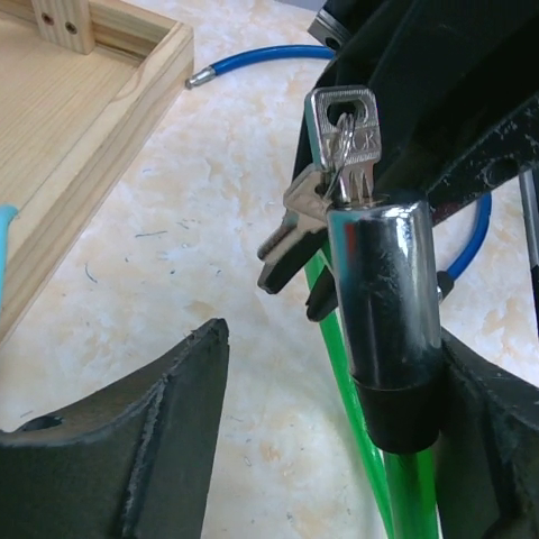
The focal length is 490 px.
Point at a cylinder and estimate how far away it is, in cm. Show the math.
Position in the image: (381, 233)
Edge pixels: (344, 331), (438, 320)
Span in the image = sqrt((438 - 344)**2 + (331 - 320)**2) = 95 px
True span ~ 2.0 cm
Depth = focal length * true span / span in the image = 490 * 2.0 / 95 = 10.3 cm
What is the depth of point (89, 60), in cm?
46.0
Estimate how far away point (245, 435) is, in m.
0.318
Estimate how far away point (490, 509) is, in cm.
8.5
